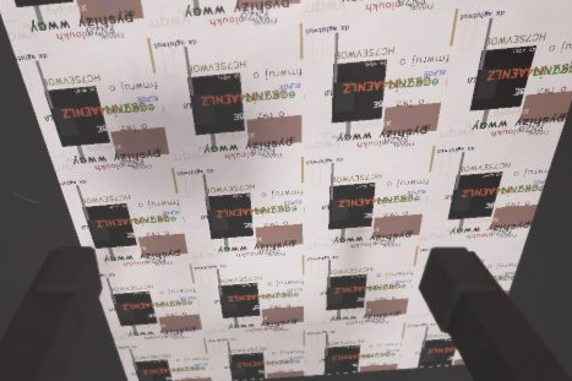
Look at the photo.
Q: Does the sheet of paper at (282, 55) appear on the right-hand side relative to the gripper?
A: yes
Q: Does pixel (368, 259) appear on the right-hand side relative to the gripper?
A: yes
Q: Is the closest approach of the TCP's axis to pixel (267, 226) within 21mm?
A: no
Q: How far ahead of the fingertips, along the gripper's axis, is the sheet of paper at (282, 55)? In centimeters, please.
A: 6.5cm
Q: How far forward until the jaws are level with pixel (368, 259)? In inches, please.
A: 2.5in
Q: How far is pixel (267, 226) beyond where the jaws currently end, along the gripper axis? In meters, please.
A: 0.064m
